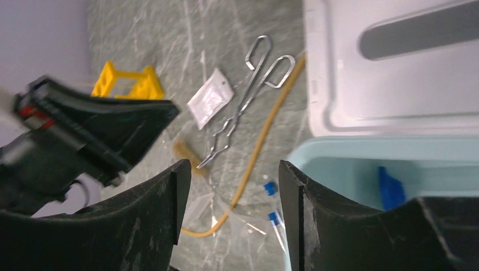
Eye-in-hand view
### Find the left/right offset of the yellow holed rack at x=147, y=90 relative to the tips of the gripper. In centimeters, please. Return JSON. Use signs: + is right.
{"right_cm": -20.0}

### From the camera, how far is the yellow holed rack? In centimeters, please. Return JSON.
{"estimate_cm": 51.5}

